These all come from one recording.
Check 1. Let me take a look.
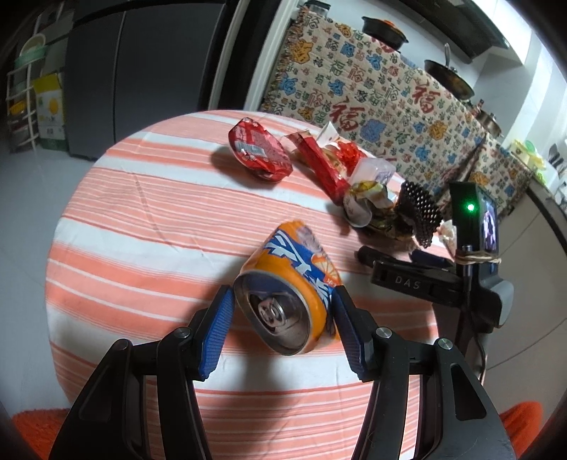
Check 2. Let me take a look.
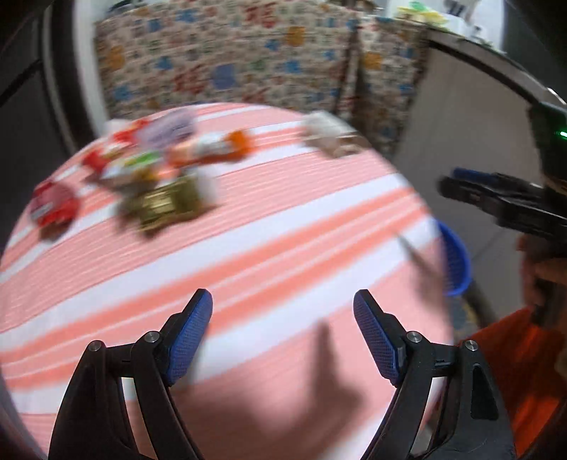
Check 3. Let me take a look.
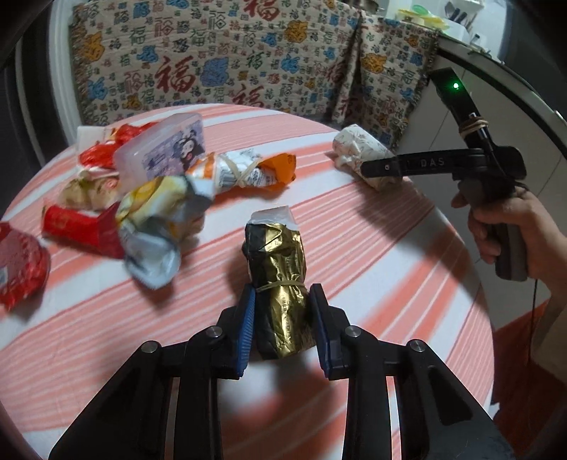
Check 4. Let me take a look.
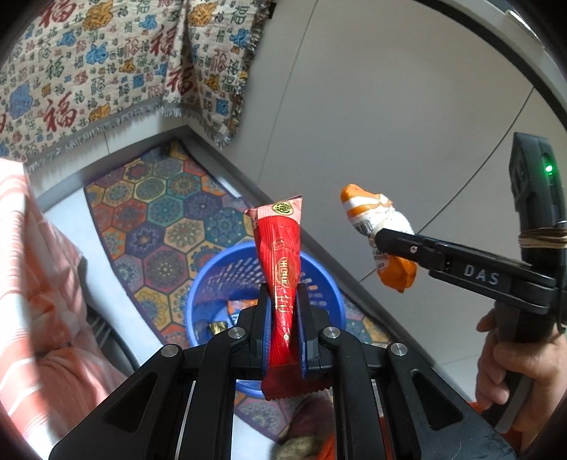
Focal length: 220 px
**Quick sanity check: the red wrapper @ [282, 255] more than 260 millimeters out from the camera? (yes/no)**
No

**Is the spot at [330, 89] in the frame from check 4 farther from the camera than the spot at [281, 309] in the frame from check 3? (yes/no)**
Yes

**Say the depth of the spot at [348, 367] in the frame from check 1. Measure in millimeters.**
135

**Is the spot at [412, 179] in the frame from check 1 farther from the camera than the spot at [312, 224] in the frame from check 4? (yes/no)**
Yes

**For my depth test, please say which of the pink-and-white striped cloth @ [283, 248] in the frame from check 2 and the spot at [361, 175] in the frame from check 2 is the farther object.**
spot at [361, 175] in the frame from check 2

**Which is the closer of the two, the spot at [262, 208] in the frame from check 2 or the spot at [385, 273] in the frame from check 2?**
spot at [385, 273] in the frame from check 2

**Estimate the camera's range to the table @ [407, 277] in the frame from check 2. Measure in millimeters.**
180

